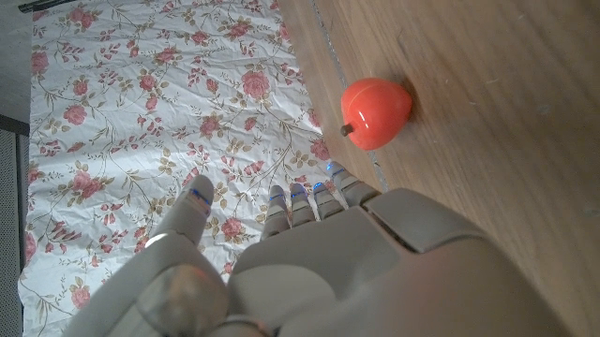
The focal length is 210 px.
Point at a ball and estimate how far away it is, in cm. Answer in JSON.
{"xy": [376, 111], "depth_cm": 16.7}
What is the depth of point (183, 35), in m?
0.672
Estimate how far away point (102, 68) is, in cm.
65.6
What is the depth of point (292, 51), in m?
0.638
